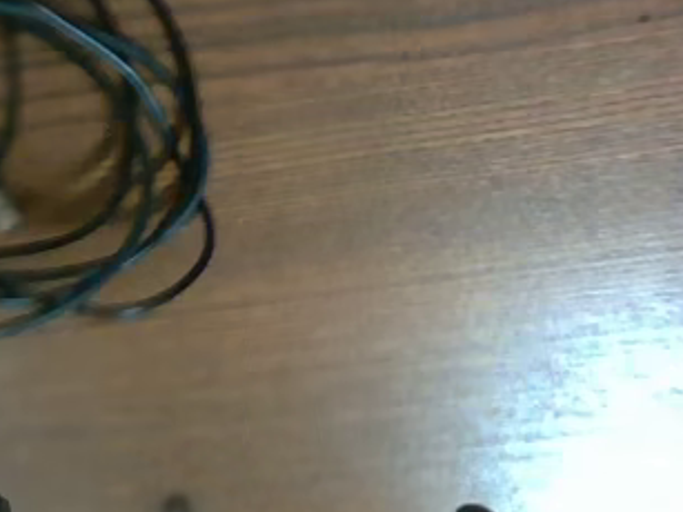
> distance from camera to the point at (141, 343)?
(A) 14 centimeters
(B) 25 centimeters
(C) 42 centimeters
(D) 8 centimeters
B
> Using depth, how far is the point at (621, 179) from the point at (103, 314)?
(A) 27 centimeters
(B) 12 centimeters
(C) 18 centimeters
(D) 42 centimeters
C
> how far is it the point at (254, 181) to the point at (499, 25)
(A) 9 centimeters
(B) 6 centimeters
A
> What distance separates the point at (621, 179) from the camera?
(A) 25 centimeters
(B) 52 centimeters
A
